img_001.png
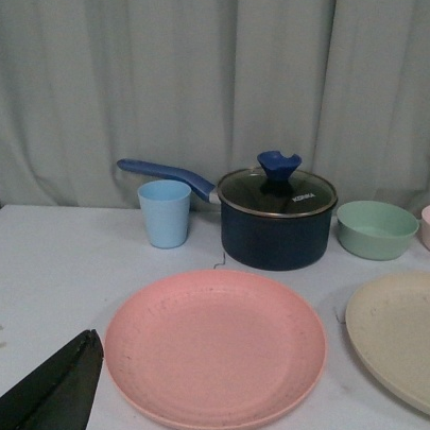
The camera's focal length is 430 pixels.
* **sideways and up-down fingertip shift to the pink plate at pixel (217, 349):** 19 mm left; 253 mm down
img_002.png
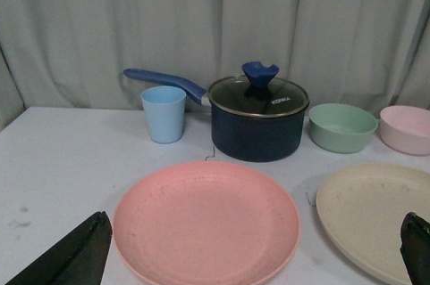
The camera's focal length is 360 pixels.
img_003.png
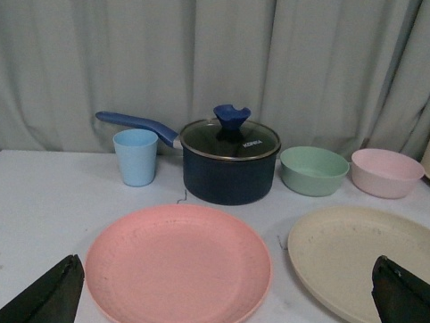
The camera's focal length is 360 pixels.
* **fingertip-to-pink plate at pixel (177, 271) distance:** 364 mm
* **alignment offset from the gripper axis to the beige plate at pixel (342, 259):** 197 mm right; 254 mm down
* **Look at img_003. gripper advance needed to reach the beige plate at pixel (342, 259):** 281 mm
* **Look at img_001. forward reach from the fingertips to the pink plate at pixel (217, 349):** 259 mm
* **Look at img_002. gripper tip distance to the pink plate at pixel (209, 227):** 364 mm
